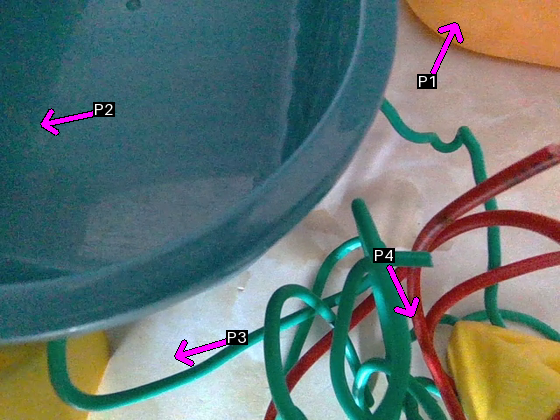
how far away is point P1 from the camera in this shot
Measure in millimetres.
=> approx. 120 mm
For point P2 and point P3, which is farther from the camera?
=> point P2
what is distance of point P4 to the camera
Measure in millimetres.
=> approx. 90 mm
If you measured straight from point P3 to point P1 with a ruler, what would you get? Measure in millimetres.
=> approx. 142 mm
